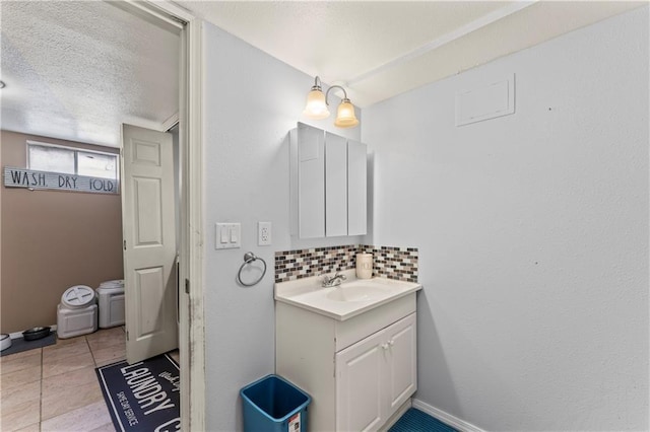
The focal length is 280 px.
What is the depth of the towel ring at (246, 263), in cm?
143.8
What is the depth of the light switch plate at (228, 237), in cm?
136.2
